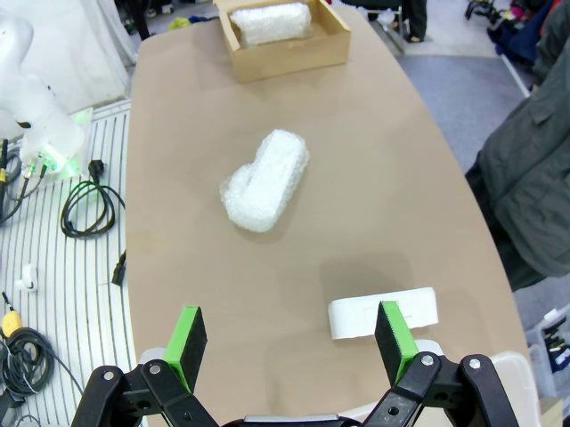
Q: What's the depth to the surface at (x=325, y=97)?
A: 60.7 centimeters.
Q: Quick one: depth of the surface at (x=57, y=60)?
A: 134.7 centimeters.
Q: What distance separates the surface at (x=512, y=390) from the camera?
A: 30.6 centimeters.
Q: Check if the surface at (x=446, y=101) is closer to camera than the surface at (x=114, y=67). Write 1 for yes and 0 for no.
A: 0
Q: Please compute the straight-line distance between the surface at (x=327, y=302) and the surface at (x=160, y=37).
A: 76.6 centimeters.
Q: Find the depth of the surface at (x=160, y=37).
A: 72.5 centimeters.
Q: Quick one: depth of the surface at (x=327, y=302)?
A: 44.5 centimeters.
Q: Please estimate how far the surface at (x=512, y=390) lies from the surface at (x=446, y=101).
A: 199.5 centimeters.
